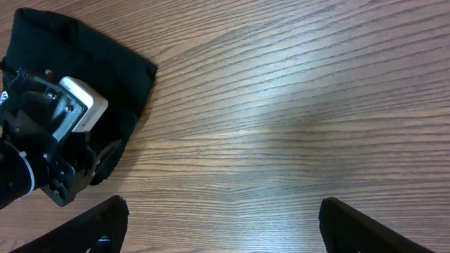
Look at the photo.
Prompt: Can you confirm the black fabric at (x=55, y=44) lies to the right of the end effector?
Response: no

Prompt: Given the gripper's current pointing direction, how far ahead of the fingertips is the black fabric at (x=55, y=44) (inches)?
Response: 10.4 in

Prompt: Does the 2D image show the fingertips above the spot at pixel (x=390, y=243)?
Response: yes

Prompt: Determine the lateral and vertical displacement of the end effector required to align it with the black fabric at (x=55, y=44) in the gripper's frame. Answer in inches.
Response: 9.4 in left, 1.7 in up

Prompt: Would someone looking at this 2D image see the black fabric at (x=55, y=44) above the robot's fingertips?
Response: yes

